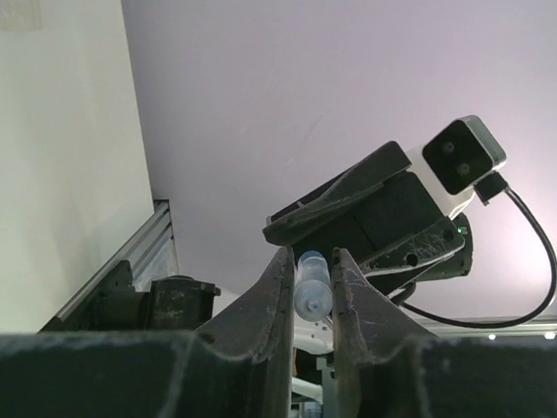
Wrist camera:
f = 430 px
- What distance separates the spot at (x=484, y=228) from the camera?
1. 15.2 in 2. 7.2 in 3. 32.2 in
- 3
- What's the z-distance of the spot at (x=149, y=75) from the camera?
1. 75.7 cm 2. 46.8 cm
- 1
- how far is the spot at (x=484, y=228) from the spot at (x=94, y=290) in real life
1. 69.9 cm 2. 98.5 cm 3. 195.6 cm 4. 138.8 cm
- 1
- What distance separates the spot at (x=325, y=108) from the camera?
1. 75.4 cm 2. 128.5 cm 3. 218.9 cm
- 1
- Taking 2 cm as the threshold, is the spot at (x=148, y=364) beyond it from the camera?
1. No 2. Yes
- 2
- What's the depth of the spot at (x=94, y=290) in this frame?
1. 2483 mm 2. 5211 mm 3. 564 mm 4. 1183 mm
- 3
